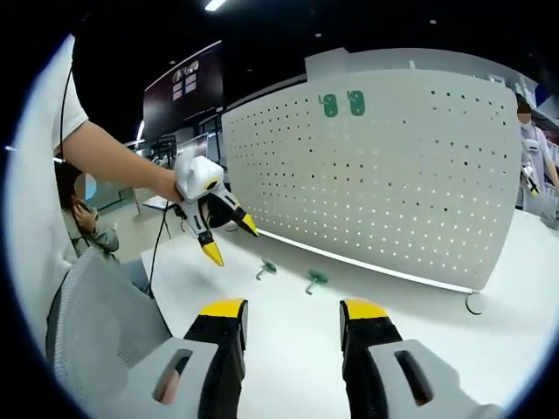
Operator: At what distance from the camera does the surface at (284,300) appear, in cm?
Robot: 29.9 centimetres
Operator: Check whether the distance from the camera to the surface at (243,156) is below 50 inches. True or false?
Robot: true
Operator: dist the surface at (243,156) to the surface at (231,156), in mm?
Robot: 59 millimetres
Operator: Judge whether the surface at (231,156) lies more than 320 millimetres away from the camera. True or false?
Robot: true
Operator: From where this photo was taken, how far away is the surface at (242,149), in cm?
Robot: 47.9 centimetres
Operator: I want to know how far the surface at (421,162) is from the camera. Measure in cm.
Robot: 22.4 centimetres
